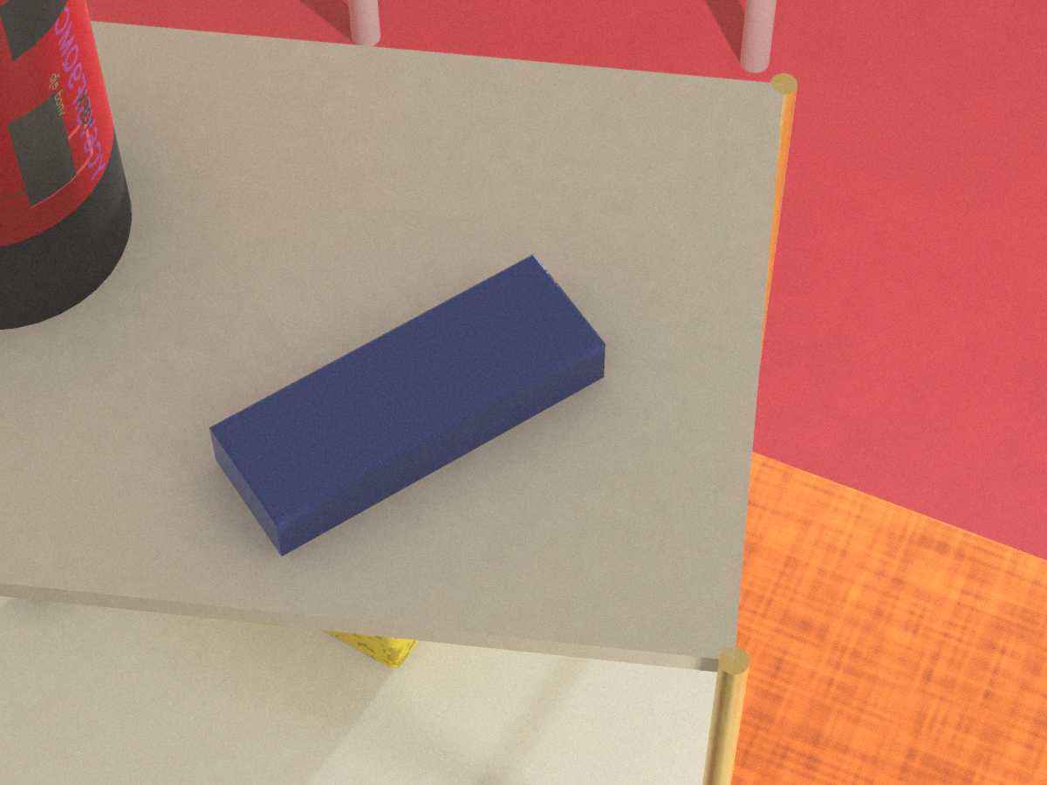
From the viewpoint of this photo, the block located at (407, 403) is 715 mm away.
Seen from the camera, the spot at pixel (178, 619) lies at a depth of 913 mm.
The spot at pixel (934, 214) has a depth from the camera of 2425 mm.
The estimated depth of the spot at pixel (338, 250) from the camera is 766 mm.
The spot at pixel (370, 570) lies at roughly 709 mm from the camera.
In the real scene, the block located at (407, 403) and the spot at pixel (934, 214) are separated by 1768 mm, point to point.
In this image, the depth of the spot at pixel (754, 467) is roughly 1393 mm.
